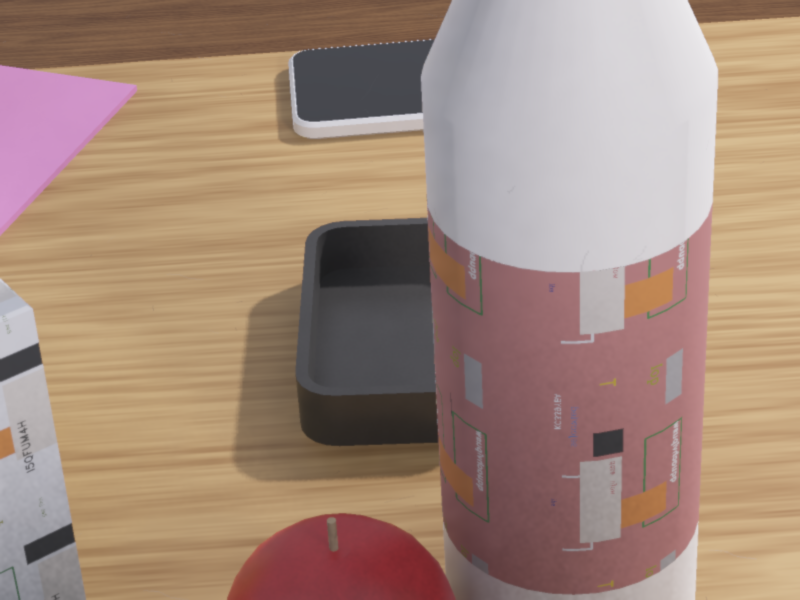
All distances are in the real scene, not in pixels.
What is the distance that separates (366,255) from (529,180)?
28.4 cm

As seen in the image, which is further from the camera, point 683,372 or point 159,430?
point 159,430

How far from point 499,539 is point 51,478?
162 millimetres

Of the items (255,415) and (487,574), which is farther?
(255,415)

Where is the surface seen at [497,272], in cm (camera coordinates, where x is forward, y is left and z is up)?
(52.8, -2.5, 0.7)

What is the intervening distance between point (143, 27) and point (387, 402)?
6.845ft

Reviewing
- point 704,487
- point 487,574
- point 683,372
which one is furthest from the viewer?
point 704,487

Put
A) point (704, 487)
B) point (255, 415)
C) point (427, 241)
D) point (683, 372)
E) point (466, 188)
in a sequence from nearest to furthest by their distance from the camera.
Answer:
point (466, 188) → point (683, 372) → point (704, 487) → point (255, 415) → point (427, 241)

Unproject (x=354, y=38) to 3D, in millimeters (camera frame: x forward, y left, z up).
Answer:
(2664, 59, 337)

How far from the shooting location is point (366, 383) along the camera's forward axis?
731 millimetres

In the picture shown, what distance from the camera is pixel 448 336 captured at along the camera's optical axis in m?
0.558

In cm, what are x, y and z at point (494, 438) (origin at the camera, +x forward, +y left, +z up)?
(56.1, -2.6, -3.8)

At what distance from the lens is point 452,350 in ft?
1.832

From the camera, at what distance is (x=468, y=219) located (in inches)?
20.72

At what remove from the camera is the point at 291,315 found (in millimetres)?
773

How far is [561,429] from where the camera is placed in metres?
0.550

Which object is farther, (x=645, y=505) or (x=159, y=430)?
(x=159, y=430)

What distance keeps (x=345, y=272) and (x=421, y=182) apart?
0.244ft

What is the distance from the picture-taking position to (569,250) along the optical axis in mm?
518

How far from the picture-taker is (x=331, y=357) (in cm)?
74.5

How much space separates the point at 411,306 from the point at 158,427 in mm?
109

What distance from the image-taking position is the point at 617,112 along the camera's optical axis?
50.0 centimetres

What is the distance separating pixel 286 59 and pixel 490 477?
0.409m
